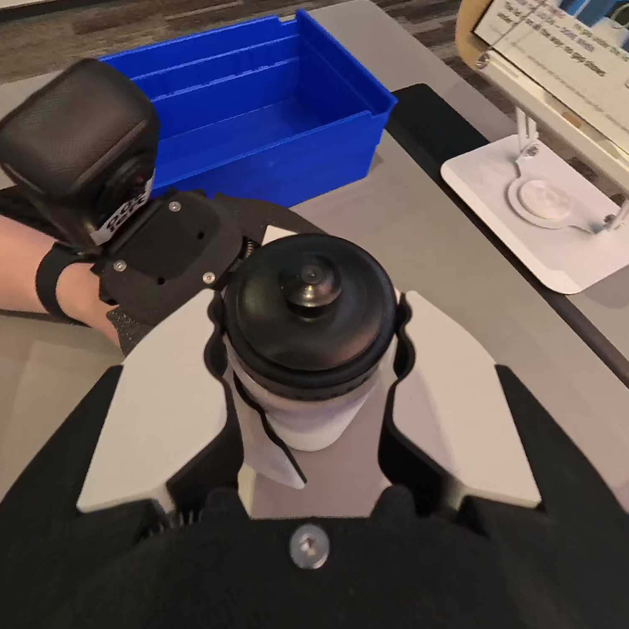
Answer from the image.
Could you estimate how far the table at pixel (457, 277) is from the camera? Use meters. I'd say 0.375 m.
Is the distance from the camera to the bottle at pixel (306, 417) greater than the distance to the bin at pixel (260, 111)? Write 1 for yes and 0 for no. 0
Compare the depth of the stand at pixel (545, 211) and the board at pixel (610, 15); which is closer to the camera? Closer: the board
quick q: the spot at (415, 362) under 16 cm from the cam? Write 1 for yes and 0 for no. 1
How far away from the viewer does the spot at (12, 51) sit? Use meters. I'd say 1.801 m.
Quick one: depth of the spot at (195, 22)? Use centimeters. Its depth is about 198.0 cm.
